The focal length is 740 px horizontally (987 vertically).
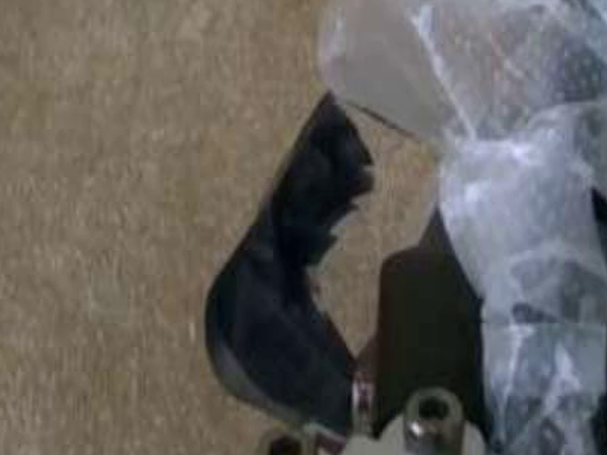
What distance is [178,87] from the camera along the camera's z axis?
0.48m

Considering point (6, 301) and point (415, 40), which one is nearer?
point (415, 40)

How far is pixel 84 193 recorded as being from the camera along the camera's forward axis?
45.2 centimetres

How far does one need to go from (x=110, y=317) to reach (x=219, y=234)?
0.232 feet

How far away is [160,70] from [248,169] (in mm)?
74

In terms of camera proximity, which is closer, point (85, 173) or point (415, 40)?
point (415, 40)

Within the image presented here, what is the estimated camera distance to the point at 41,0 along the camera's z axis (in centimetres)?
48.9

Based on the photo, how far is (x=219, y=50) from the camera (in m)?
0.49

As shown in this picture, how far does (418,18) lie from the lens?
0.12 meters

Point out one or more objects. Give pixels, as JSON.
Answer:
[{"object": "bag", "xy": [512, 70]}]

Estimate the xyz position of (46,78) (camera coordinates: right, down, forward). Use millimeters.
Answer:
(-152, -67, 473)

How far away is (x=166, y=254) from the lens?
1.466 ft

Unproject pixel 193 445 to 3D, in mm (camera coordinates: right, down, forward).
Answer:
(-59, 90, 416)

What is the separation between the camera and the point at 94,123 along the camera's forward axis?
0.47 meters

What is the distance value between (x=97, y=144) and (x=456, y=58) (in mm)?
380

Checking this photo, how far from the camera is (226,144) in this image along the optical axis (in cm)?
47.3

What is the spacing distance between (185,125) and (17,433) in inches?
6.41
